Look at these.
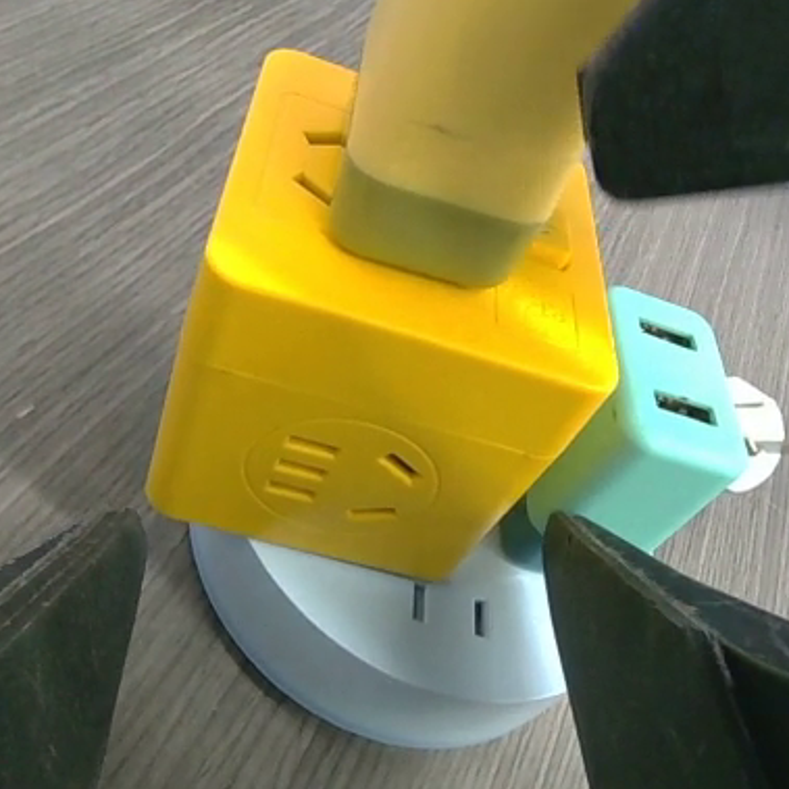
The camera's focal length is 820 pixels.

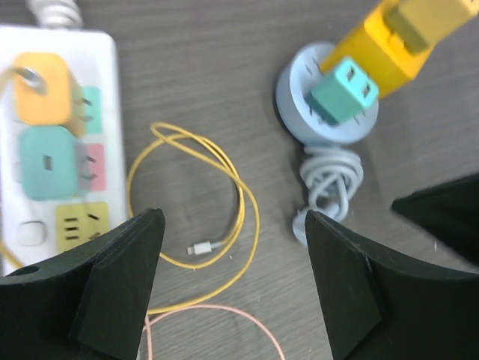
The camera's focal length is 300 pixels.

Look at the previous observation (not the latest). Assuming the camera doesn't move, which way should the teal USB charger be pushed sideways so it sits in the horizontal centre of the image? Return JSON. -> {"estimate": "left"}
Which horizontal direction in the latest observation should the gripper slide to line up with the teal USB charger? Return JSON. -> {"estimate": "right"}
